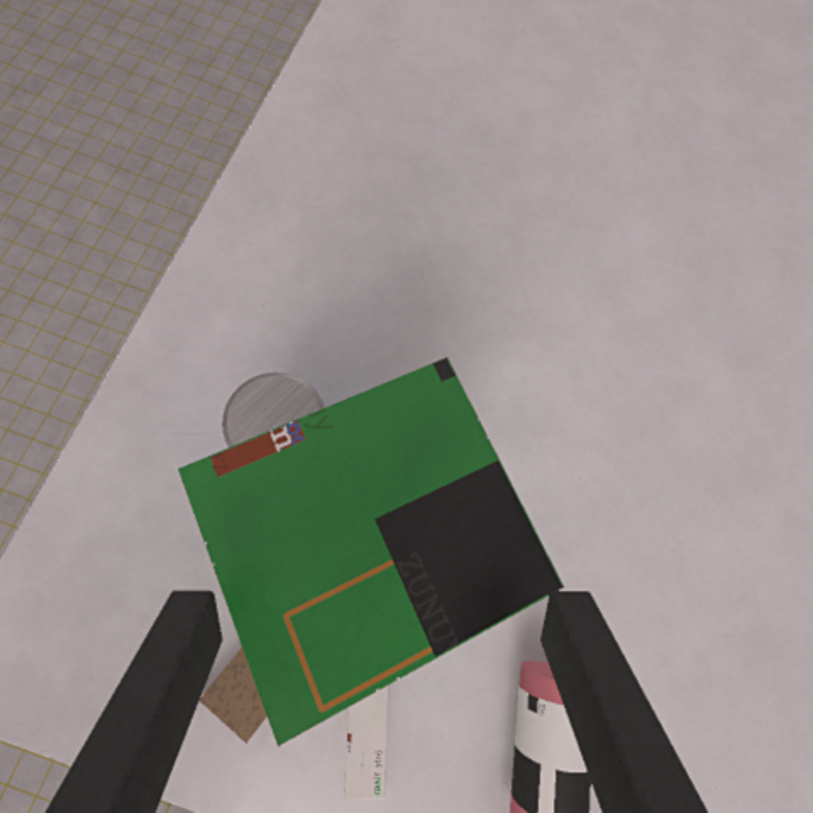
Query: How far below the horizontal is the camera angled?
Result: roughly 74°
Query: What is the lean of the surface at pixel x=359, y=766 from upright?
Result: roughly 90°
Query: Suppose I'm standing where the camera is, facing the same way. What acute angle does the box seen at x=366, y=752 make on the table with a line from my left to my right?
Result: roughly 88°
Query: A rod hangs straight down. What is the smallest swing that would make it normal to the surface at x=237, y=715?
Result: roughly 0°
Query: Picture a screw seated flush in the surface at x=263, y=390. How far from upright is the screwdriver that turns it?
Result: roughly 0°
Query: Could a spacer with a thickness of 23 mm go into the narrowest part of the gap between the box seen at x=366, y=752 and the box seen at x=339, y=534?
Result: yes
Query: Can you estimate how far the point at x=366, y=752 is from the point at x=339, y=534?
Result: roughly 294 mm
